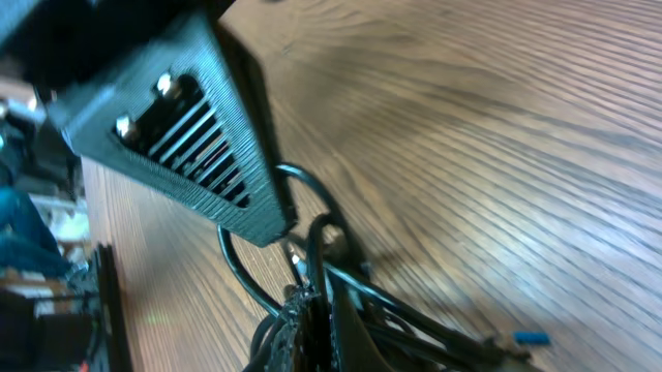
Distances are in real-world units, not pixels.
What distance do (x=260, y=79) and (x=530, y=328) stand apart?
192mm

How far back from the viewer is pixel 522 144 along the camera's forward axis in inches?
8.40

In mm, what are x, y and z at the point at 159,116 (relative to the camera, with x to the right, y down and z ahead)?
(-59, -24, 116)

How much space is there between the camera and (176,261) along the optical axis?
1.364 ft

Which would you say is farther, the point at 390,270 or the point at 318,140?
the point at 318,140

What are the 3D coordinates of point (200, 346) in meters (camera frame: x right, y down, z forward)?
(-0.132, 0.167, 0.343)

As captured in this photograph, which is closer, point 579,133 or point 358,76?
point 579,133

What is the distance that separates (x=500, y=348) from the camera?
18.5 cm

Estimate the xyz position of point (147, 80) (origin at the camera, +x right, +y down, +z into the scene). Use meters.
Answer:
(-0.060, -0.035, 0.111)

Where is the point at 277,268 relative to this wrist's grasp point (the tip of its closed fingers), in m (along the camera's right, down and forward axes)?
(-0.046, 0.043, 0.215)

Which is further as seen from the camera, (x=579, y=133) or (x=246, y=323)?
(x=246, y=323)

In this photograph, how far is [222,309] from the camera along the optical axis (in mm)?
339

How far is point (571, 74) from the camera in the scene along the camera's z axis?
0.683 feet

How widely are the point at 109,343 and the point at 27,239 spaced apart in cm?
173.5

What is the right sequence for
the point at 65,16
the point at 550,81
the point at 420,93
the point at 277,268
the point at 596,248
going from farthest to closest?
the point at 277,268 > the point at 420,93 > the point at 550,81 > the point at 596,248 > the point at 65,16

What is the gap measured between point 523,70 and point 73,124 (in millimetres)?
253

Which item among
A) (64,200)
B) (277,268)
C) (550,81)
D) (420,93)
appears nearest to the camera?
(550,81)

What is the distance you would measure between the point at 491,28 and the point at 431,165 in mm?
113

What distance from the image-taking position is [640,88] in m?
0.18

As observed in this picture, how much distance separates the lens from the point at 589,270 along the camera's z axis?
0.577 ft

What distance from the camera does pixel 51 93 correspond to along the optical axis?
4.56 inches

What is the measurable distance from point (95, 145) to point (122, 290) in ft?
1.49

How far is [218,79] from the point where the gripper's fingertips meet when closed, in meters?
0.08

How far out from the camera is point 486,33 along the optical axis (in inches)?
9.88

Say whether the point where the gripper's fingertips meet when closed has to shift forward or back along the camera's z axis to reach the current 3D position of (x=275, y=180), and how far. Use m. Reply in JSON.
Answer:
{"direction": "forward", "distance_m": 0.024}

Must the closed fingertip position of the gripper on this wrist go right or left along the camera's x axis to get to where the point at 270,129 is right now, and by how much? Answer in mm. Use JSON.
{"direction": "left", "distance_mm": 22}

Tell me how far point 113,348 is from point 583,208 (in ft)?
1.66
